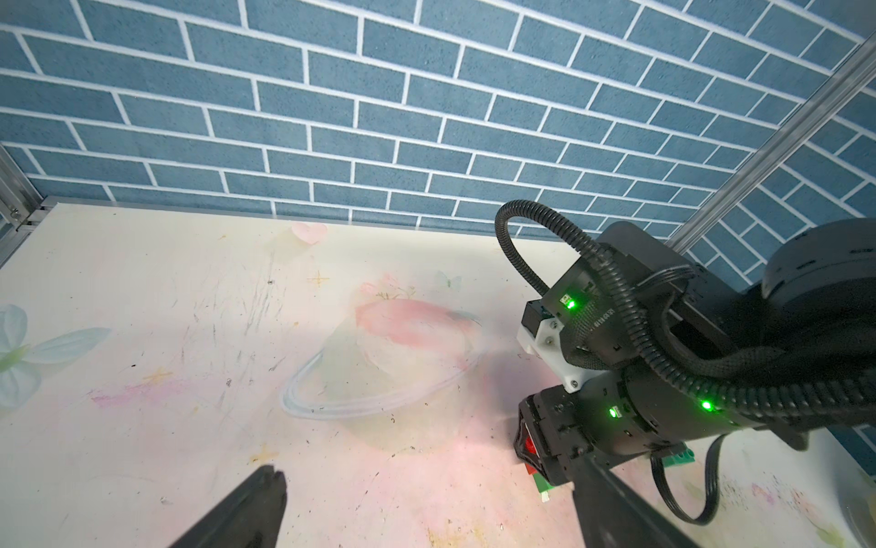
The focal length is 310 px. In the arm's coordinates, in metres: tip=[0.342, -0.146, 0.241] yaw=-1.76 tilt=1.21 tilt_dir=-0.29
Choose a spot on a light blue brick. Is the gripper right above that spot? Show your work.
Light blue brick: pixel (299, 103)
Where the gripper would land: (359, 544)
Gap right in the picture: about -0.148 m
Gap up in the picture: about 0.405 m
Picture right, in the arm's axes = (cos(yaw), sin(yaw)) = (cos(-1.76), sin(-1.76)) = (-0.188, -0.982)
Picture up, in the arm's axes = (-sin(yaw), cos(yaw)) = (0.982, -0.188)
Move = gap right * picture right + gap up * picture up = -0.148 * (-0.188, -0.982) + 0.405 * (0.982, -0.188) = (0.426, 0.069) m
New position = tip + move = (0.342, -0.146) + (0.426, 0.069) = (0.768, -0.077) m
Distance to move = sqrt(0.426^2 + 0.069^2) = 0.432 m
Lined up (within 0.02 m)? 0.432 >= 0.02, so no
